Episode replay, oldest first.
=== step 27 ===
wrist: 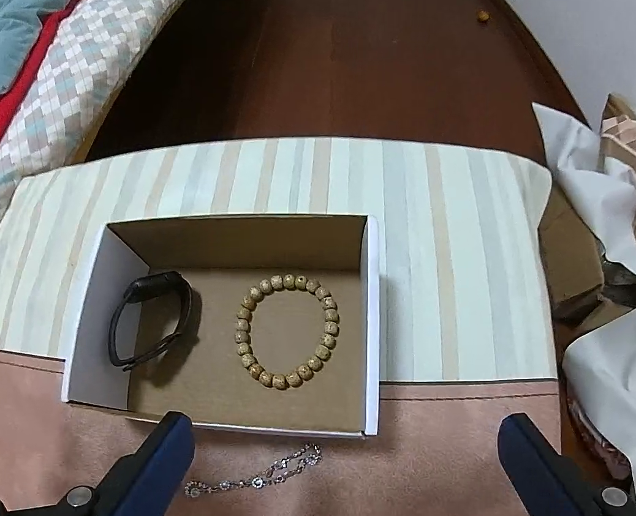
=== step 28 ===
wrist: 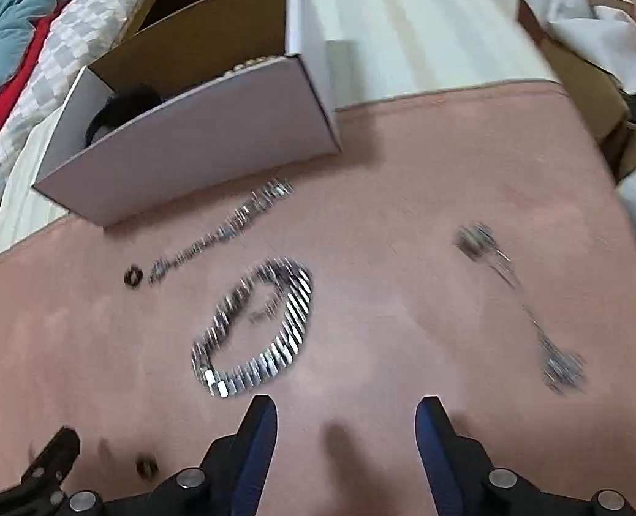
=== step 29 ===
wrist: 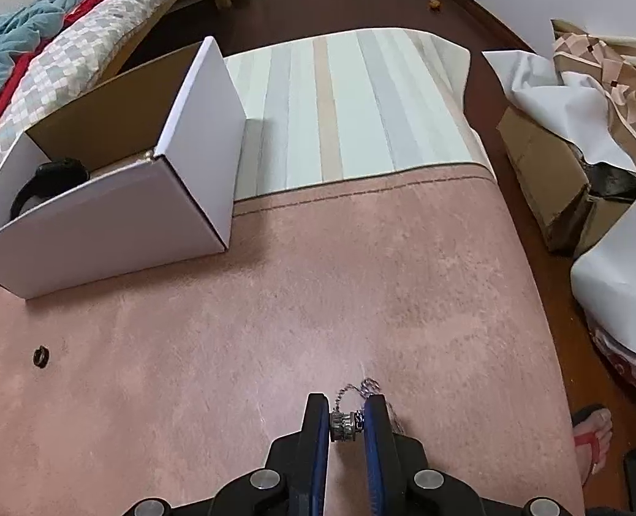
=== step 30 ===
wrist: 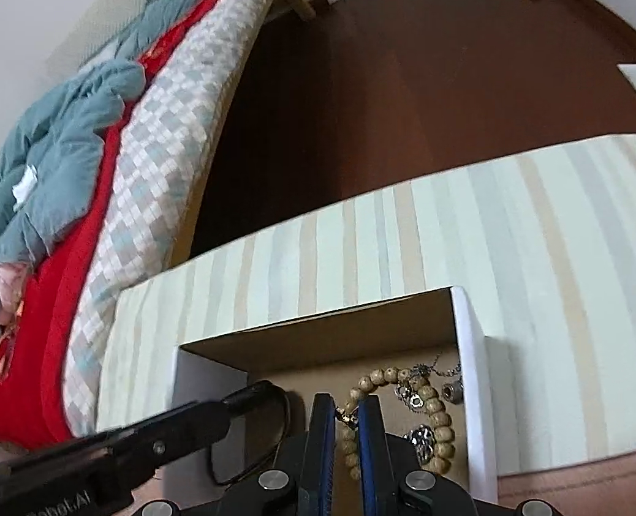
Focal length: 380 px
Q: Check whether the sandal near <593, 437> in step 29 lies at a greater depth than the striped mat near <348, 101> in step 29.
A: Yes
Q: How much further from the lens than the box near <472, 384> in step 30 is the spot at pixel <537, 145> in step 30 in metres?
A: 0.617
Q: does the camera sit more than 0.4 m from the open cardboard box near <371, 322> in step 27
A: No
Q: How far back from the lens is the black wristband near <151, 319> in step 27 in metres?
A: 0.267
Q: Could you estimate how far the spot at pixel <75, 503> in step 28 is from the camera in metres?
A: 0.059
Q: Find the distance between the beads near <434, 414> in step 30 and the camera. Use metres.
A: 0.188
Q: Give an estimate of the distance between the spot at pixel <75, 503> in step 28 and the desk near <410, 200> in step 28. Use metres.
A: 0.177
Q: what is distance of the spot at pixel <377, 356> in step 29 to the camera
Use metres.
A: 0.149
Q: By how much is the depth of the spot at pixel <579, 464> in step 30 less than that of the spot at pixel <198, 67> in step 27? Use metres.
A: 1.011
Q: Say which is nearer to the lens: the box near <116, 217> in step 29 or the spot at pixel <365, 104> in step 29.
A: box near <116, 217> in step 29
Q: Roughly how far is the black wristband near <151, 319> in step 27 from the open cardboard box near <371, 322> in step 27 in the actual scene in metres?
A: 0.176
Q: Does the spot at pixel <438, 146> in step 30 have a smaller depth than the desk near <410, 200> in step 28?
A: No
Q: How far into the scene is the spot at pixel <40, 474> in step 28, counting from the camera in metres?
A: 0.118
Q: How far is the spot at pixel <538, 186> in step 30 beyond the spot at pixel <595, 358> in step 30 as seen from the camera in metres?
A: 0.067
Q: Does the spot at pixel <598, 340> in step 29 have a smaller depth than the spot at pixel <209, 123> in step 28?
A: No
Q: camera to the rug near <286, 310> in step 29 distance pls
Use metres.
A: 0.169
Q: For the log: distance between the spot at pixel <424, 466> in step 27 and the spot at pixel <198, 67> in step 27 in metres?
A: 1.329
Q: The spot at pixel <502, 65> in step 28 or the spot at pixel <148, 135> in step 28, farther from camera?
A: spot at pixel <502, 65> in step 28
